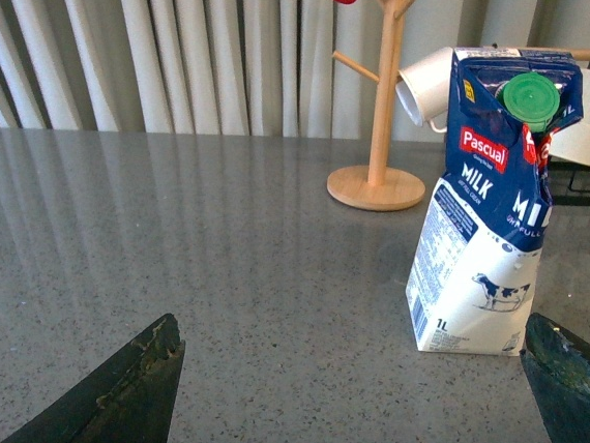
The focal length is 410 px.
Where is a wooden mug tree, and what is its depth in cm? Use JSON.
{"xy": [374, 187], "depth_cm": 52.6}
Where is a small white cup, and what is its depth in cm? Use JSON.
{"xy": [422, 91], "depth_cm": 45.2}
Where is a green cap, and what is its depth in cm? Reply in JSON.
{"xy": [530, 96], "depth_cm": 21.9}
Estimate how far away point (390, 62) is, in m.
0.454
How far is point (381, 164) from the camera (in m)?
0.520
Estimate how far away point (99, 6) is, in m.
0.667
